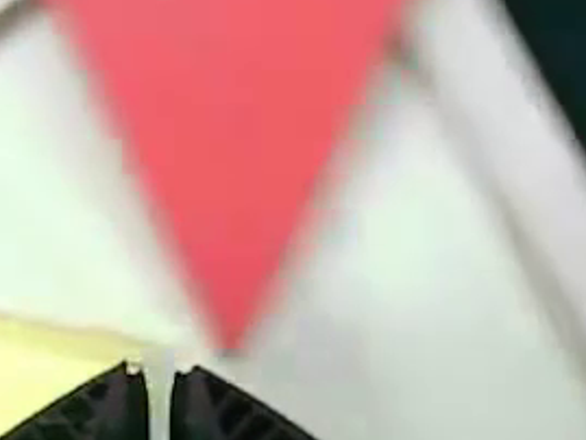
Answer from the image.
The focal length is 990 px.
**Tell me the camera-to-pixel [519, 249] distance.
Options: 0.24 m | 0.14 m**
0.14 m

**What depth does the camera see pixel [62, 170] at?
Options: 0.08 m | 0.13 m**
0.13 m

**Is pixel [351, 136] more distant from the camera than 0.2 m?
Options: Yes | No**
No

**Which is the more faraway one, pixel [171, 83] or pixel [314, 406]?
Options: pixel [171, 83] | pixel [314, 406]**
pixel [314, 406]

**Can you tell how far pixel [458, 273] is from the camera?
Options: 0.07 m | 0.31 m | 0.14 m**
0.14 m

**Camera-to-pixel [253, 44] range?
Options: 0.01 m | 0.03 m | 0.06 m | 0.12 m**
0.12 m

